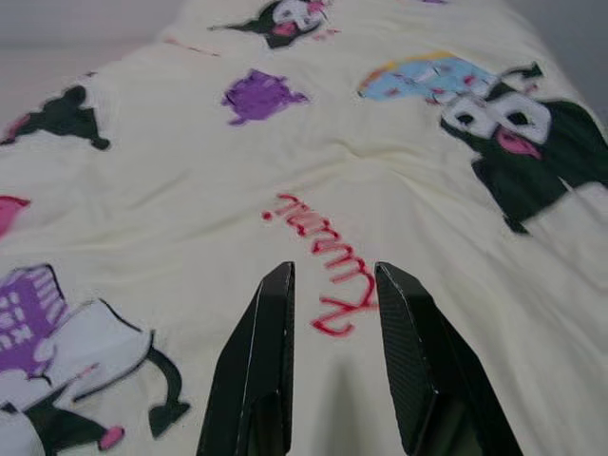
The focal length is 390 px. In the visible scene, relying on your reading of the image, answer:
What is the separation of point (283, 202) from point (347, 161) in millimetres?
75

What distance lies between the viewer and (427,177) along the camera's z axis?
0.306 meters

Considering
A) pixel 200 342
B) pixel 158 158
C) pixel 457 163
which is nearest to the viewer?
pixel 200 342

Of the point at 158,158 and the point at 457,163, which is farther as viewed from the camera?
the point at 158,158

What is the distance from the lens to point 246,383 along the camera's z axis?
0.224 feet

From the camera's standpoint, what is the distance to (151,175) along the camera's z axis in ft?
1.210

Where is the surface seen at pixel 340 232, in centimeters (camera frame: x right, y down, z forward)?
(2.6, 0.6, 26.9)

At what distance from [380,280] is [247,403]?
58 millimetres

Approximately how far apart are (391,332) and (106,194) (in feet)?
1.063

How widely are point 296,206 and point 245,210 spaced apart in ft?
0.135

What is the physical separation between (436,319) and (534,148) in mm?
305

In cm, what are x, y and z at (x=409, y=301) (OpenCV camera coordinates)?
(2.4, 1.7, 8.6)

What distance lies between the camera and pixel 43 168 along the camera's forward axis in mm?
391

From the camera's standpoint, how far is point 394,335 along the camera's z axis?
0.092 m

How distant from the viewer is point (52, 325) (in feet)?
0.788

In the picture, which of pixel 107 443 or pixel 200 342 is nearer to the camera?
pixel 107 443

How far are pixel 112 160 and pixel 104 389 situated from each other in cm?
26.2

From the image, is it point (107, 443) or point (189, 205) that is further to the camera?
point (189, 205)

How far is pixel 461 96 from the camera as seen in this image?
0.396 meters

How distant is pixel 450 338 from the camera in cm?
7.8

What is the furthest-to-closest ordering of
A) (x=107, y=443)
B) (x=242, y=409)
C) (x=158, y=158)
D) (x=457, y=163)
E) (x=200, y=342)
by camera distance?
(x=158, y=158)
(x=457, y=163)
(x=200, y=342)
(x=107, y=443)
(x=242, y=409)

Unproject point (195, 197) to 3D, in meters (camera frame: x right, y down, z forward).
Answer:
(-0.092, -0.023, 0.333)

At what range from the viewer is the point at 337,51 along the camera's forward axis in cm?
55.1
